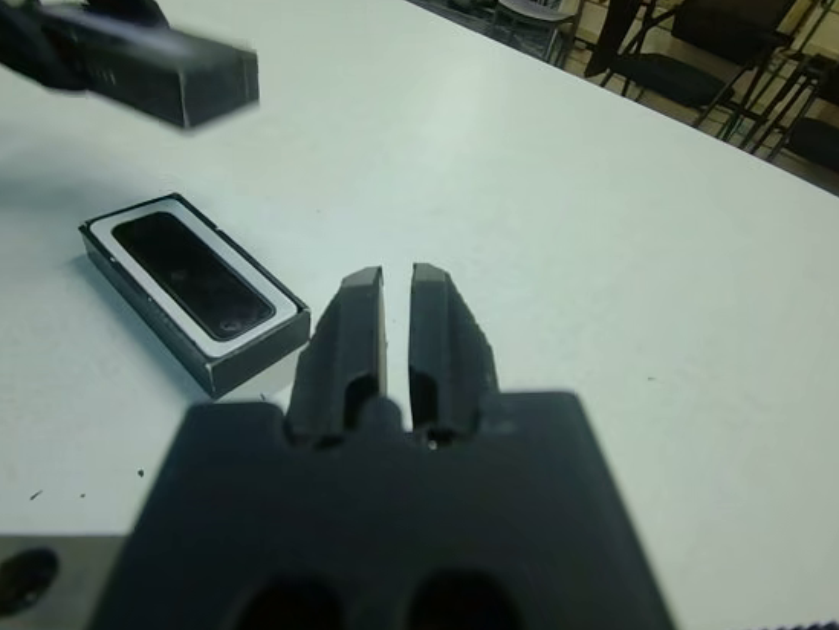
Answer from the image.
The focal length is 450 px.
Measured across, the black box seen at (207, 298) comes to 0.052 meters.
